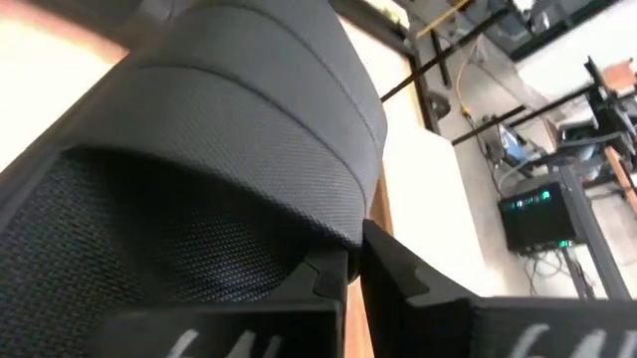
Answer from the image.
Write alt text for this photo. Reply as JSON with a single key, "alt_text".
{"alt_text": "Tilted wrist-camera view of a large black fabric item close to a gripper, with a cluttered workspace behind it"}
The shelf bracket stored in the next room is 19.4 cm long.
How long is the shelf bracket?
19.4 cm
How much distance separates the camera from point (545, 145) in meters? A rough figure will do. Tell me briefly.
Estimated at 3.4 m.
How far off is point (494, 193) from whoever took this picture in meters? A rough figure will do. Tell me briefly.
About 2.9 m from the camera.
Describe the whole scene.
A large black item with a woven, fabric-like surface and curved seams fills much of the left and centre of the view, right up against the dark gripper at the bottom. Behind it is a pale, brightly lit surface. On the right is a cluttered area with a grey floor, dark bars, cables and a black box with small green lights.
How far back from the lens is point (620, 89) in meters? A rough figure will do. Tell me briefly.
Approximately 2.7 m.
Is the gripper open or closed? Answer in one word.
Closed
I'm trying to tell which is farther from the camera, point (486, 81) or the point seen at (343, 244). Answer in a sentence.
Point (486, 81) is farther.
